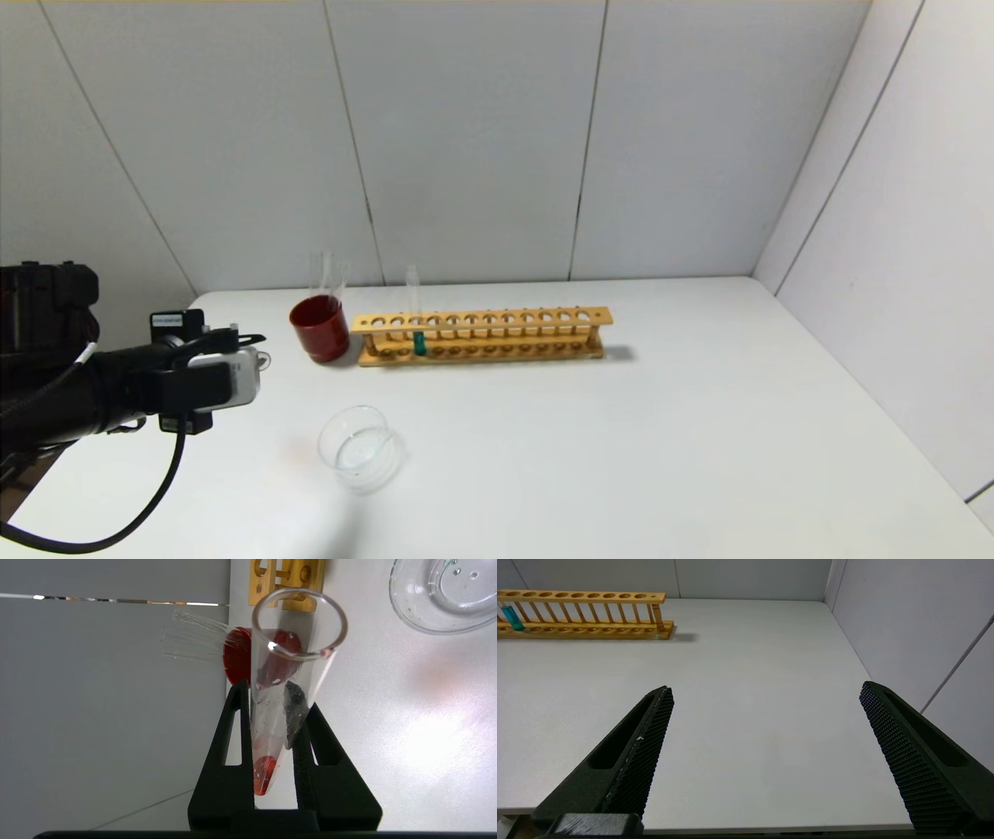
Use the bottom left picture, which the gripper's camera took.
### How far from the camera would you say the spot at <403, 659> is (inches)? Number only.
10.0

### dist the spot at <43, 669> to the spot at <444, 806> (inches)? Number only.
20.7

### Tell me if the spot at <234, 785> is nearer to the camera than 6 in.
yes

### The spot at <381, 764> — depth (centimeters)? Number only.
29.2

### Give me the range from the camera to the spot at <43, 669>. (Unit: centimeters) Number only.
36.0

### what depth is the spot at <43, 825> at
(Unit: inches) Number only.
16.8

